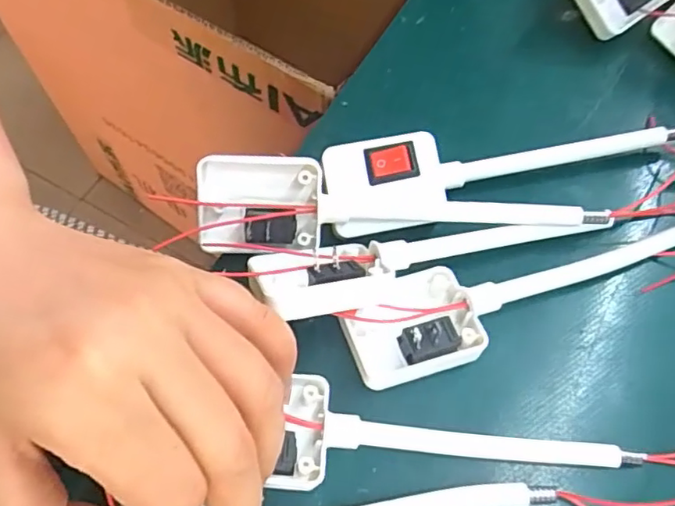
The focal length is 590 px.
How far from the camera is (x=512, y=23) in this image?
0.29 meters

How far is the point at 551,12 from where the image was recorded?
29.7 centimetres

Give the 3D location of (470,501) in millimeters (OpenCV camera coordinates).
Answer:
(46, 85, 203)

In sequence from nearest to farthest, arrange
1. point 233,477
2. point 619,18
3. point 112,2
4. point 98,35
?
1. point 233,477
2. point 619,18
3. point 112,2
4. point 98,35

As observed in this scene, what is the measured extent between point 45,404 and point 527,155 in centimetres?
20.7

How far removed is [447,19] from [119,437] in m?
0.25

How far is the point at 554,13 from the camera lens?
0.30 m

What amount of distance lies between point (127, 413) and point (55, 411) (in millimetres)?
15

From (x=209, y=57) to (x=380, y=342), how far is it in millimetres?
359

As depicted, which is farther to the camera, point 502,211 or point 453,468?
point 502,211

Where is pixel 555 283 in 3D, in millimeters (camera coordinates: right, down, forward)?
(85, 12, 231)

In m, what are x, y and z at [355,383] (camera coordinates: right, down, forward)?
(0.007, 0.047, 0.212)

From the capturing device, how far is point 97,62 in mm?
658

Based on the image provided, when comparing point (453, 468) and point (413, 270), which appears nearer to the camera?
point (453, 468)

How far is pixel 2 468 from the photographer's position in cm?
14.7

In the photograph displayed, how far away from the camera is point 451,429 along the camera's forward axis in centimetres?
20.7

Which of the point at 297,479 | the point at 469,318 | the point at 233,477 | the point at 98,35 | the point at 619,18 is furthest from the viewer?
the point at 98,35

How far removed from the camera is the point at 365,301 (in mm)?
206

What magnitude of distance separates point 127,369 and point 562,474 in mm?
154

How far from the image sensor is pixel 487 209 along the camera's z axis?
0.768 feet

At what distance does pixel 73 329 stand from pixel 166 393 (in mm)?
27

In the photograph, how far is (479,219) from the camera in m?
0.23
